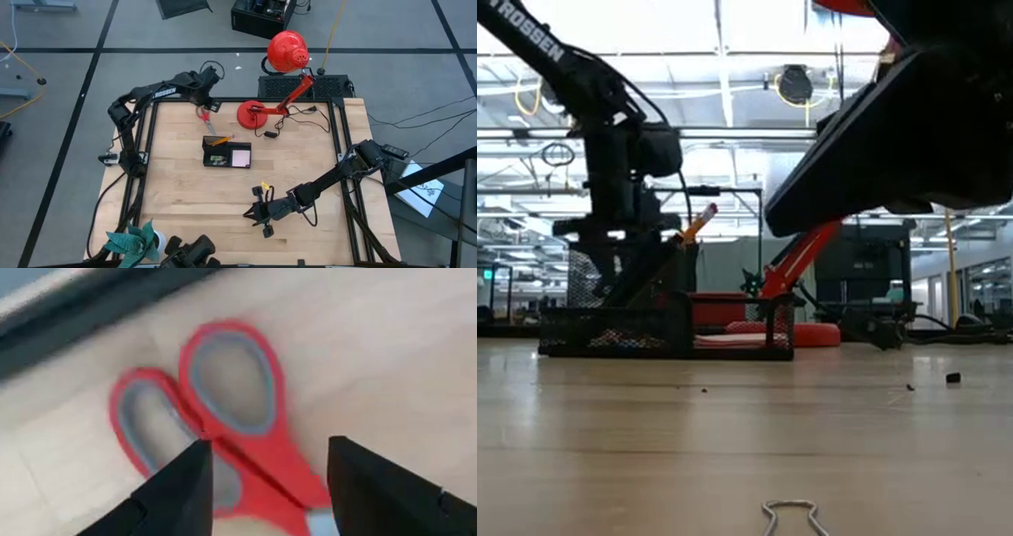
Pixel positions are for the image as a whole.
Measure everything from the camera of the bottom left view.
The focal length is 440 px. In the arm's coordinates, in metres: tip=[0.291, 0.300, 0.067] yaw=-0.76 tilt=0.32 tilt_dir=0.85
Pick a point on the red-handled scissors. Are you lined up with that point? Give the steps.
Red-handled scissors: at (230, 433)
Spot straight below the gripper: (254, 418)
Offset right in the picture ≈ -0.010 m
Offset up in the picture ≈ -0.005 m
Picture right, in the arm's axes = (cos(yaw), sin(yaw)) = (cos(-0.76), sin(-0.76)) = (0.725, -0.689)
Picture up, in the arm's axes = (-sin(yaw), cos(yaw)) = (0.689, 0.725)
Move = offset right * picture right + offset up * picture up = -0.010 * (0.725, -0.689) + (-0.005) * (0.689, 0.725) = (-0.011, 0.003) m
Goal = tip + move = (0.291, 0.300) + (-0.011, 0.003) = (0.280, 0.303) m
Length of the move = sqrt((-0.011)^2 + 0.003^2) = 0.011 m
Lined up (within 0.02 m)? 0.011 < 0.02, so yes
